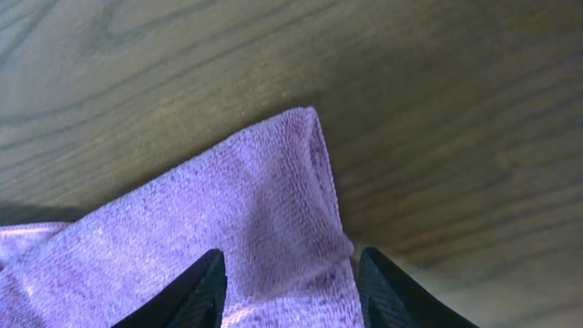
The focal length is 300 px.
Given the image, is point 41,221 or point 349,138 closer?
point 349,138

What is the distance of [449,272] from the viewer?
110 mm

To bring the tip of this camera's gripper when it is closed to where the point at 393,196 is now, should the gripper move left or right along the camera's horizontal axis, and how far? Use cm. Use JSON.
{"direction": "right", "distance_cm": 4.2}

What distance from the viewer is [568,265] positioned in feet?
0.326

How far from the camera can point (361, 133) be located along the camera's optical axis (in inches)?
4.84

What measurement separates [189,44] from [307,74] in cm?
6.6

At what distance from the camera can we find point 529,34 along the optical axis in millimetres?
108

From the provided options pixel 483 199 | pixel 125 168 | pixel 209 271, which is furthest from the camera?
pixel 125 168

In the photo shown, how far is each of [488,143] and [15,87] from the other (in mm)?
268

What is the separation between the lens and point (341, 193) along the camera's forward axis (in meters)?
0.124

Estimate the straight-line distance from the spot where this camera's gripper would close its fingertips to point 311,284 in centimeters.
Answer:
2.3

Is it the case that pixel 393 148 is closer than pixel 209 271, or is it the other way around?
pixel 209 271

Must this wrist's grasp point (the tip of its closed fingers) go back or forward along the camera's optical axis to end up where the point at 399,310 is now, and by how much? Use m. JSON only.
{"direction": "back", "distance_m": 0.032}

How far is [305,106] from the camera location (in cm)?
13.1

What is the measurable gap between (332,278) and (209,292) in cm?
4.8

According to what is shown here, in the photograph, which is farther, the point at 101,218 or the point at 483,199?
the point at 101,218

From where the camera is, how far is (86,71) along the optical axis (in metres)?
0.173

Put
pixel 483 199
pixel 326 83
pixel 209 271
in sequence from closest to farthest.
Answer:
pixel 209 271 < pixel 483 199 < pixel 326 83

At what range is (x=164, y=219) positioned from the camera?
133 mm

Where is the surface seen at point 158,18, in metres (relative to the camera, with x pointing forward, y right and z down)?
(0.160, -0.071, -0.079)

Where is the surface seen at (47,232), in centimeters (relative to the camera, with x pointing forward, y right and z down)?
(15.9, -13.1, 3.8)

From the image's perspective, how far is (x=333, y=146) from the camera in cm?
12.6

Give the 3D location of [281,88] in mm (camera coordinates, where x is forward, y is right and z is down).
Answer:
(135, -4, -34)

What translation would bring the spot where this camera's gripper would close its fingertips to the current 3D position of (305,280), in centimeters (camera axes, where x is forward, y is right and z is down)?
(1.8, 0.7, 1.0)

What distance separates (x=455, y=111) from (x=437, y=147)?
0.015 meters

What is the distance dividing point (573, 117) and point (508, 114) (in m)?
0.019

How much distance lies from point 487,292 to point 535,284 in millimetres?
15
